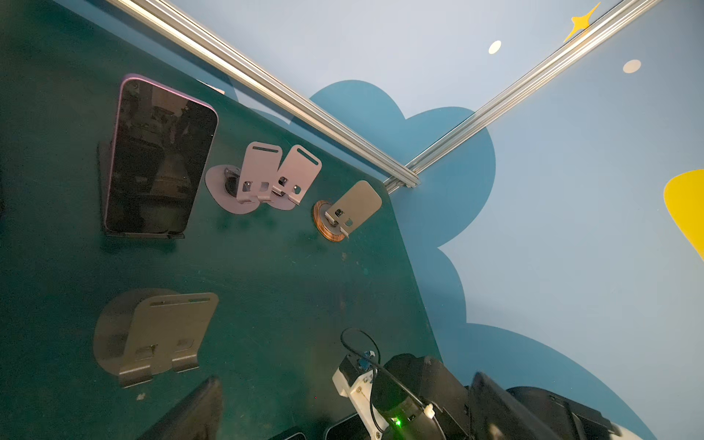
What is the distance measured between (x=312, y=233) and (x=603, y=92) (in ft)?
2.205

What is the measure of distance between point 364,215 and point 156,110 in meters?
0.339

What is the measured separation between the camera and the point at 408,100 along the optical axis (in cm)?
57.7

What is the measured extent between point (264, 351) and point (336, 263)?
0.211 meters

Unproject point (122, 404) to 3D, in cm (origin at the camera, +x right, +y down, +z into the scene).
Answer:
(-19.8, 13.1, 21.6)

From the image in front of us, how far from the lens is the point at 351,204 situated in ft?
1.518

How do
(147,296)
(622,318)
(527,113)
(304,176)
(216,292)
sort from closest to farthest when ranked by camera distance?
(147,296)
(216,292)
(304,176)
(622,318)
(527,113)

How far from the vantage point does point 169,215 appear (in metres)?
0.263

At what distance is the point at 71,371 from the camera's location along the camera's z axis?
20.3 centimetres

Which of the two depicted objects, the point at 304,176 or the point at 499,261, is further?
the point at 499,261

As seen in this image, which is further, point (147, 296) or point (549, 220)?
point (549, 220)

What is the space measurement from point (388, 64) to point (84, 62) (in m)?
0.465

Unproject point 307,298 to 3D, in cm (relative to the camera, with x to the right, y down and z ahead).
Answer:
(-6.5, 8.5, 40.9)

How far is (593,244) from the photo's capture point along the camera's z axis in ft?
1.668

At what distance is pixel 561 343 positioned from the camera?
525 mm

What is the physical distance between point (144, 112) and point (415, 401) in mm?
308

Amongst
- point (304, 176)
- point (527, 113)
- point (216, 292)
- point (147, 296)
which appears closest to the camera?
point (147, 296)

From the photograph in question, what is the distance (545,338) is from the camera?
0.545m

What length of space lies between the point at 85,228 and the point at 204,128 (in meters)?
0.156

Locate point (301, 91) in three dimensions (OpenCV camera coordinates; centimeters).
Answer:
(-9.1, -28.6, 49.7)

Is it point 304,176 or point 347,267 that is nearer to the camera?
point 304,176

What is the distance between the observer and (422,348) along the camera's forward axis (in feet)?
1.955

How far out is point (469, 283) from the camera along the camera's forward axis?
659 mm
